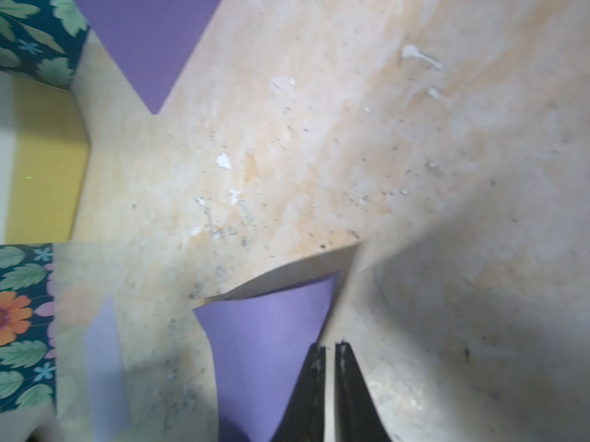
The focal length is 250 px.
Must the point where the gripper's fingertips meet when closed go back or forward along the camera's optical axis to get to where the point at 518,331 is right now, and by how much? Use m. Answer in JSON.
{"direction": "back", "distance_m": 0.019}

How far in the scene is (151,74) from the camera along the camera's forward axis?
0.772 feet

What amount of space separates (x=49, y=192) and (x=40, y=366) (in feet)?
1.38

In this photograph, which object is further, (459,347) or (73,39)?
(73,39)

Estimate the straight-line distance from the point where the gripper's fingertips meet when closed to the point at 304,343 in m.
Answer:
0.05

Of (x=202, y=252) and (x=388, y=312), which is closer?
(x=388, y=312)

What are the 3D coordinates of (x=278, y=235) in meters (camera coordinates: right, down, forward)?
(-0.009, 0.008, 0.152)

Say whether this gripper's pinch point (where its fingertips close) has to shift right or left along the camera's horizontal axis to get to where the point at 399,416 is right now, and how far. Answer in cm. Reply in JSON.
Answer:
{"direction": "right", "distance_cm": 3.3}

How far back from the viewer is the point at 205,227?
0.21 metres

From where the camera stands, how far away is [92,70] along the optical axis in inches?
17.82

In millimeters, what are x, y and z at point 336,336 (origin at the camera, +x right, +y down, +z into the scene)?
(22, 54, 124)

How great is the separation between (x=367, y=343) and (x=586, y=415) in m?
0.07

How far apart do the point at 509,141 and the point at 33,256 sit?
3.077ft

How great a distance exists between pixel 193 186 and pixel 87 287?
354 millimetres

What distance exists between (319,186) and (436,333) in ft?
0.27

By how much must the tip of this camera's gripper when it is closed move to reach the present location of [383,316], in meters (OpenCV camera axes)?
(0.028, -0.009, 0.012)

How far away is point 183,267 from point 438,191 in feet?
0.69

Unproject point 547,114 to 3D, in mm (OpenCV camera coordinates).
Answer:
(82, -32, 71)

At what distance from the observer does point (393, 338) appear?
0.10m

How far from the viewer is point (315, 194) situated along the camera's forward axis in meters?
0.13

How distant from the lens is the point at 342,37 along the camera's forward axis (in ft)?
0.41

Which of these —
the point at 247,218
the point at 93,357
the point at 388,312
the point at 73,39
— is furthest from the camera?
the point at 73,39

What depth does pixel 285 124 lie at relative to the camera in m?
0.15

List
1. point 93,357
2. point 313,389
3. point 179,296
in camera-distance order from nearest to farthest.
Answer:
point 313,389 → point 179,296 → point 93,357

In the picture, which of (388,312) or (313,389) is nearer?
(313,389)

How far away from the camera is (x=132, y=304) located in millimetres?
308

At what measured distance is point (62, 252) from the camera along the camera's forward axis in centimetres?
57.3
